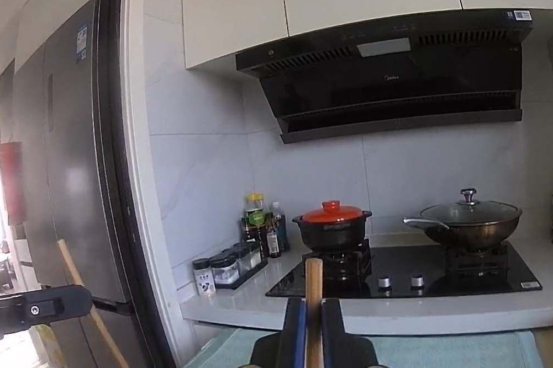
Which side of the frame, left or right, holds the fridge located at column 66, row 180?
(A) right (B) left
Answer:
B
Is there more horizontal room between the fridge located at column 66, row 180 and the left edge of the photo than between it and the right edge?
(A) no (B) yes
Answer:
A
